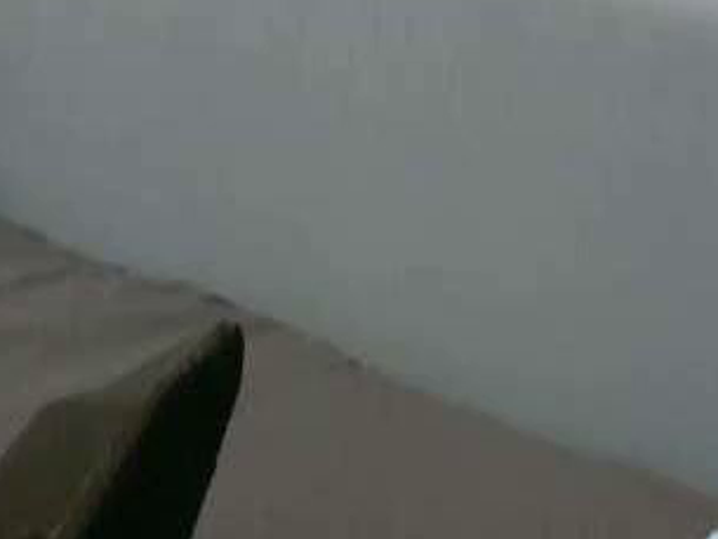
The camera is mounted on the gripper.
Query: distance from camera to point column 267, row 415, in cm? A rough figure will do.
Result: It's roughly 69 cm from the lens.
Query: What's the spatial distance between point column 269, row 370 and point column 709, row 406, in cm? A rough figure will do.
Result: Roughly 42 cm in a straight line.
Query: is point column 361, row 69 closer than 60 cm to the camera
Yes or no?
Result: No
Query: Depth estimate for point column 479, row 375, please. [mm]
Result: Its depth is about 779 mm.
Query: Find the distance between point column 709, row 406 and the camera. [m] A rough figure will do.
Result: 0.68 m or so.
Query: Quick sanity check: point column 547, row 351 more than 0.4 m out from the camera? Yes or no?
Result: Yes
